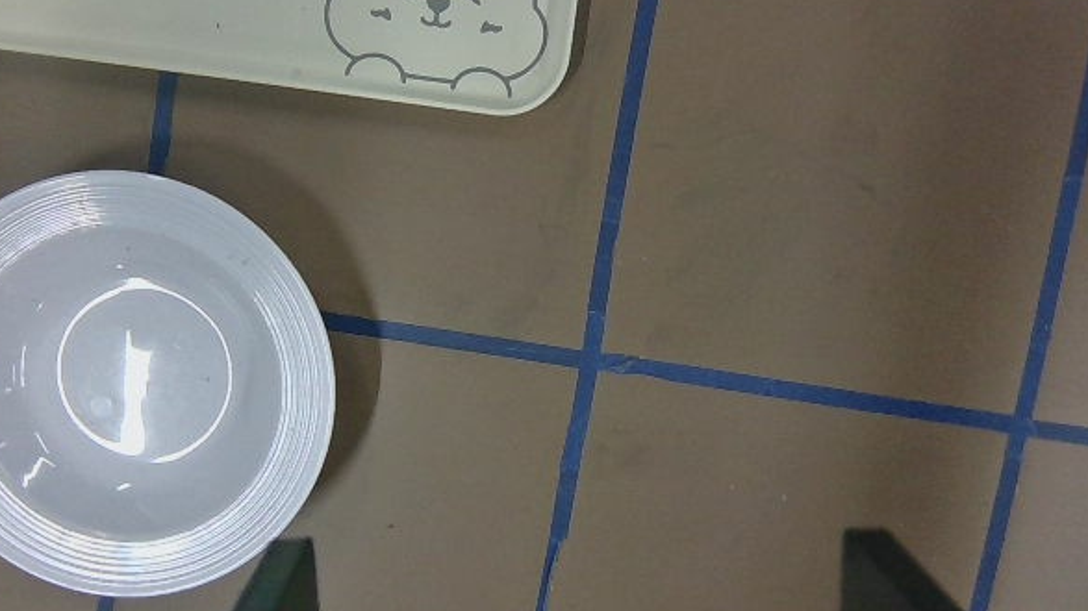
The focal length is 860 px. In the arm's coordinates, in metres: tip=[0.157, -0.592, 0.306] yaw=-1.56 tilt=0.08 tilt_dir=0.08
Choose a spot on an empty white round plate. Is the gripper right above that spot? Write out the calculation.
Empty white round plate: at (115, 382)
Going straight down, the gripper lands at: (541, 336)
Offset right in the picture ≈ -0.228 m
Offset up in the picture ≈ -0.020 m
Picture right, in the arm's axes = (cos(yaw), sin(yaw)) = (cos(-1.56), sin(-1.56)) = (0.011, -1.000)
Picture up, in the arm's axes = (-sin(yaw), cos(yaw)) = (1.000, 0.011)
Move = offset right · picture right + offset up · picture up = -0.228 · (0.011, -1.000) + (-0.020) · (1.000, 0.011) = (-0.023, 0.228) m
New position = tip + move = (0.157, -0.592) + (-0.023, 0.228) = (0.134, -0.364) m
Distance to move = √((-0.023)² + 0.228²) = 0.229 m
Lined up (within 0.02 m)? 0.229 ≥ 0.02, so no
